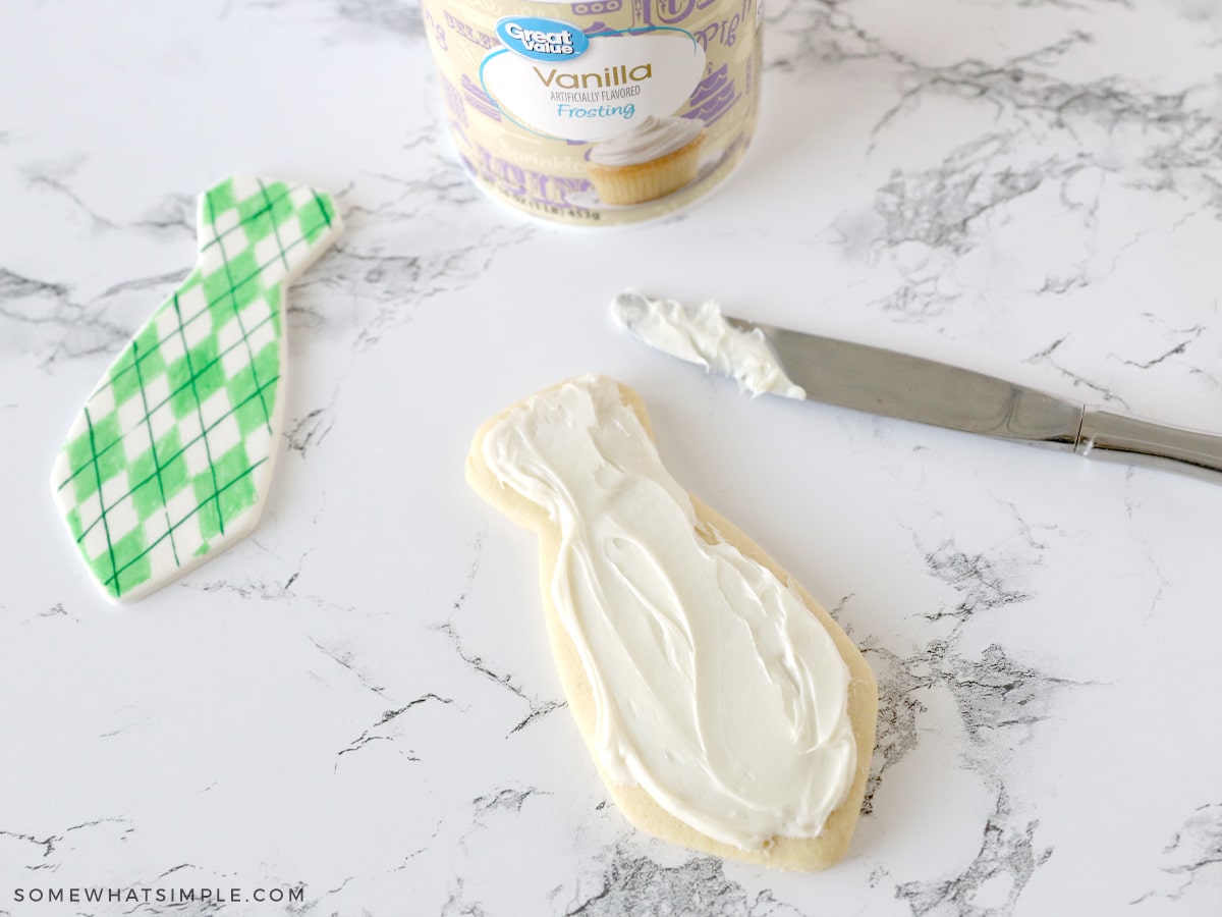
Input: With the gripper opened to 10 cm, will the sugar cookie at pixel 679,637 fit between the fingers?
(A) No
(B) Yes
Output: B
Input: How far from the camera would you say the green plaid tie cookie at pixel 195,399 is?
(A) 20.1 cm
(B) 35.6 cm
Output: B
Input: What is the true 3D distance from the sugar cookie at pixel 679,637 to the green plaid tie cookie at pixel 195,399?
(A) 8.1 cm
(B) 5.4 cm
(C) 12.0 cm
(D) 18.0 cm
Output: C
